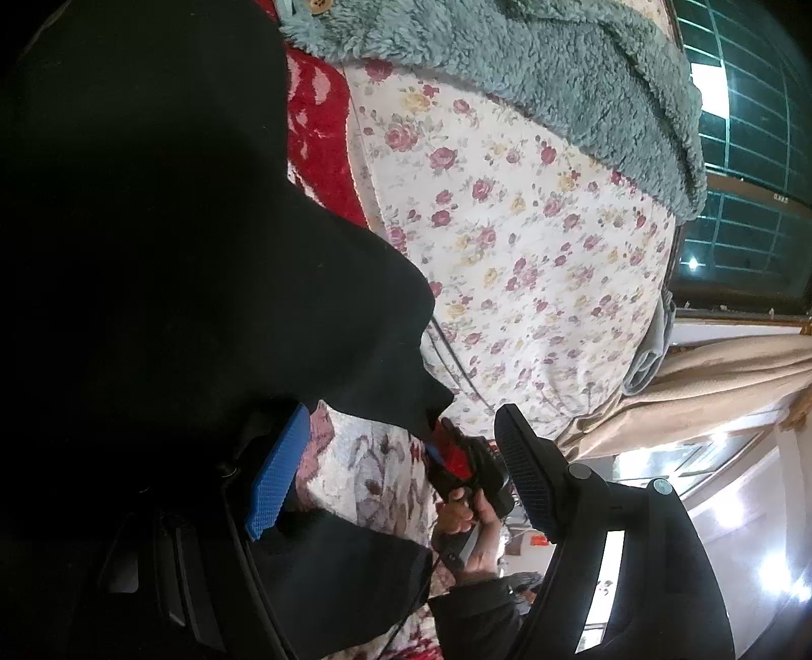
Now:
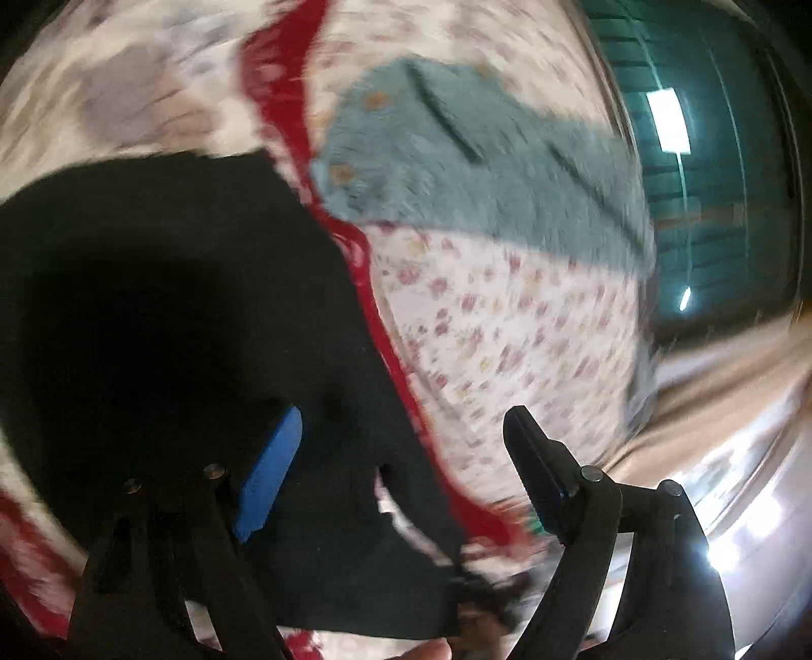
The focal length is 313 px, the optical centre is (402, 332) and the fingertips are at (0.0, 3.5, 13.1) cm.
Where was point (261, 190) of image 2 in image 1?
out of view
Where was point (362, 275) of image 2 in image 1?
[331, 126]
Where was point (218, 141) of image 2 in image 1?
out of view
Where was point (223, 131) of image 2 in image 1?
out of view
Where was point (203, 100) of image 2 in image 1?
out of view
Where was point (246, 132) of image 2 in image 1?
out of view
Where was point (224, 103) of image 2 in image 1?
out of view
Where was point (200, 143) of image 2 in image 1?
out of view
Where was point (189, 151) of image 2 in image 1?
out of view
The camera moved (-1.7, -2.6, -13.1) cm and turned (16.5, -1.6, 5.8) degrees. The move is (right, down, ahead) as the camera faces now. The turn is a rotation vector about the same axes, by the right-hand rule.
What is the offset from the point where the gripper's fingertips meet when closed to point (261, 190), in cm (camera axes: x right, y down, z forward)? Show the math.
In image 1: out of view, so can't triangulate
Estimated depth: about 17.0 cm
Right of the camera: about -9.0 cm
Down from the camera: about -9.0 cm
From the fingertips = (right, down, depth) - fingertips = (-9.0, -9.0, 17.0) - (0.0, 3.5, 13.1) = (-9.0, -12.5, 3.9) cm
Between the fingers? no
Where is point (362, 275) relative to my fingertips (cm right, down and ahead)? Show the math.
In image 1: (331, 126)
Lens distortion: too large to triangulate
Estimated depth: about 36.6 cm
Right of the camera = (x - centre x) * depth / focal length = (362 - 402) * 36.6 / 313 = -4.7 cm
Down from the camera = (y - centre y) * depth / focal length = (275 - 332) * 36.6 / 313 = -6.7 cm
From the fingertips = (right, down, depth) - fingertips = (-4.7, -6.7, 36.6) - (0.0, 3.5, 13.1) = (-4.7, -10.2, 23.5) cm
Between the fingers? no
